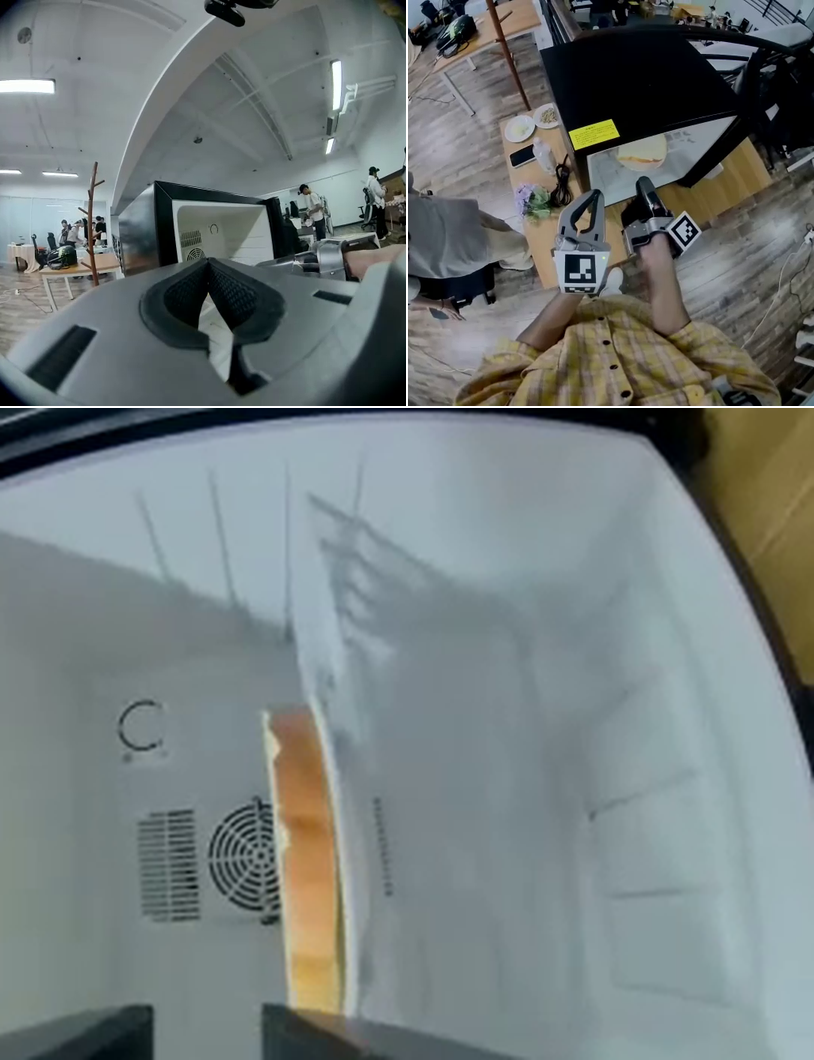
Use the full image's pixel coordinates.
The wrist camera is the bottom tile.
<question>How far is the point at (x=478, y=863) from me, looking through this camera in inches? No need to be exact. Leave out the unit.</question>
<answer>14</answer>
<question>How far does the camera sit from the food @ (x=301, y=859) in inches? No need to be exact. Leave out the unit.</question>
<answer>6</answer>
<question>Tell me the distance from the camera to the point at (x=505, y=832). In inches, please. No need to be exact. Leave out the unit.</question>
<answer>14</answer>
